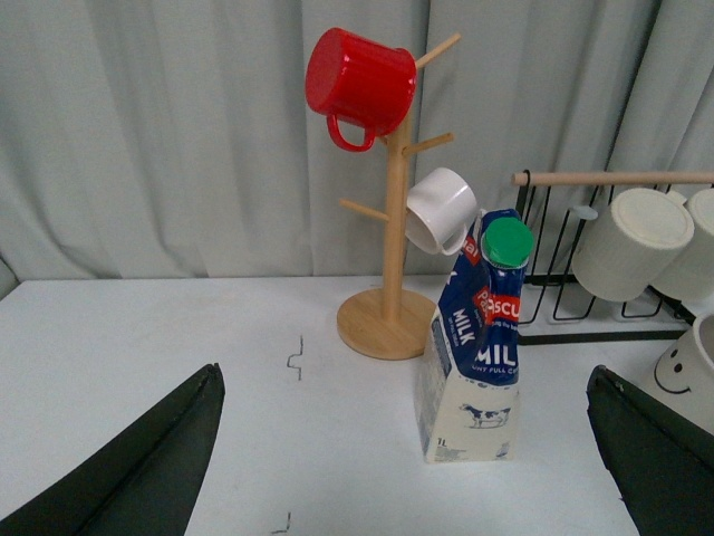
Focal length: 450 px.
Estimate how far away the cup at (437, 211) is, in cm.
47.2
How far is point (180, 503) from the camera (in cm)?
8.2
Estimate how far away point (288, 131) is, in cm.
48.6
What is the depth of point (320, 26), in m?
0.42
